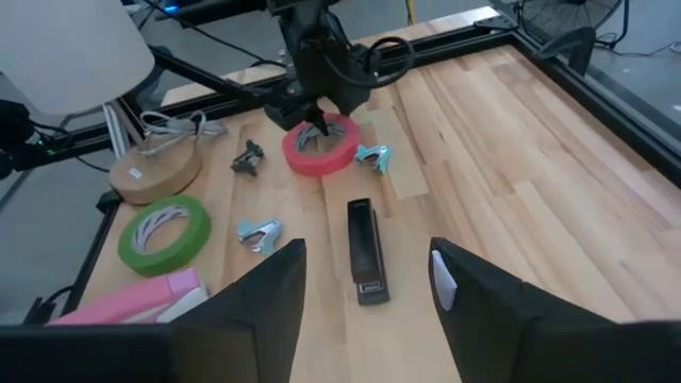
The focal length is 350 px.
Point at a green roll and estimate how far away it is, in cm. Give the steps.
Position in the image: (160, 262)
Edge pixels: (133, 268), (199, 202)
Apparent span = sqrt((199 - 133)**2 + (268 - 202)**2) = 93 px
True span ~ 11.6 cm
Distance from the camera = focal length * true span / apparent span = 350 * 11.6 / 93 = 43.7 cm
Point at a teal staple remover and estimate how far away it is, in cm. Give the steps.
Position in the image: (375, 155)
Edge pixels: (357, 152), (387, 160)
Apparent span = sqrt((387 - 357)**2 + (160 - 152)**2) = 31 px
True span ~ 4.5 cm
Distance from the camera = focal length * true span / apparent span = 350 * 4.5 / 31 = 50.8 cm
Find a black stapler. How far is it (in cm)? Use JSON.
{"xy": [367, 267], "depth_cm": 33.5}
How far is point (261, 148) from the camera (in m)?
0.55
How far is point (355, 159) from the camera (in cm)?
49.5
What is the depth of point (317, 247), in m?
0.42
